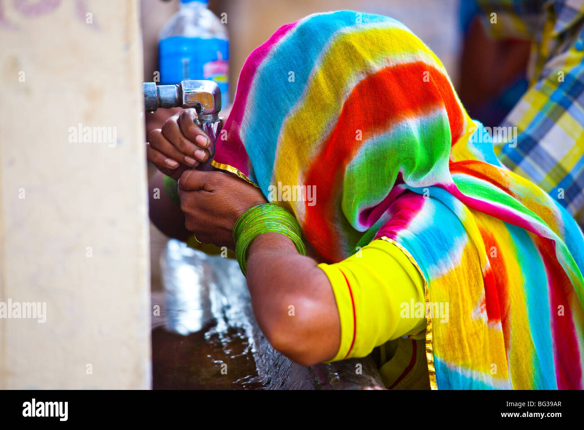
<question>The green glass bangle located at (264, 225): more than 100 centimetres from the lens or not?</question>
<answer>nope</answer>
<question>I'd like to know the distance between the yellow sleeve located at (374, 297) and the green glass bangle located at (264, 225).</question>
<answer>15.2 centimetres</answer>
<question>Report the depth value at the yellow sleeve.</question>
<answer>73.6 centimetres</answer>
